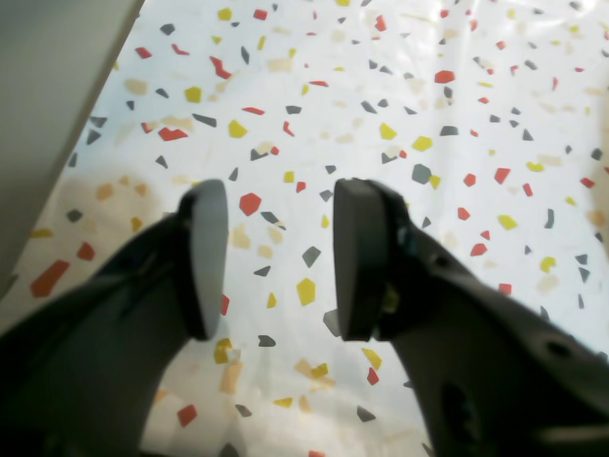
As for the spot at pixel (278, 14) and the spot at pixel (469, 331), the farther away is the spot at pixel (278, 14).
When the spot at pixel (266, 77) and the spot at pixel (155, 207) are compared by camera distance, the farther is the spot at pixel (266, 77).
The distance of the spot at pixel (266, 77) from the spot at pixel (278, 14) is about 2 inches.
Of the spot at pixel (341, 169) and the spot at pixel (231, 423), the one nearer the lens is the spot at pixel (231, 423).
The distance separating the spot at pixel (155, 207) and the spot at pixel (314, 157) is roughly 4 inches.
